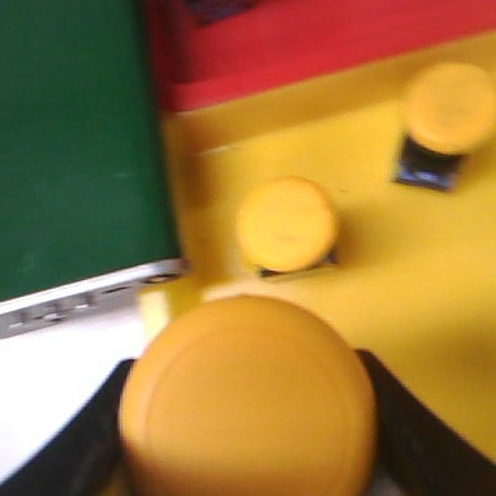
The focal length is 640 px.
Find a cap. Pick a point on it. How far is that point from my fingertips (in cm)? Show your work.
Where the fingertips would meet: at (255, 405), depth ≈ 11.7 cm
Cap: at (248, 417), depth ≈ 8.8 cm
Ahead = object depth − fingertip depth = 8.8 − 11.7 = -2.9 cm
Right of the fingertips ≈ -0.2 cm
Down from the fingertips ≈ -0.6 cm
Total distance = √(ahead² + right² + down²) = √((-2.9)² + (-0.2)² + (-0.6)²) = 3.0 cm
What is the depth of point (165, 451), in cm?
8.7
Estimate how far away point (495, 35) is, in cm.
29.9
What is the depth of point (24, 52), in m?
0.285
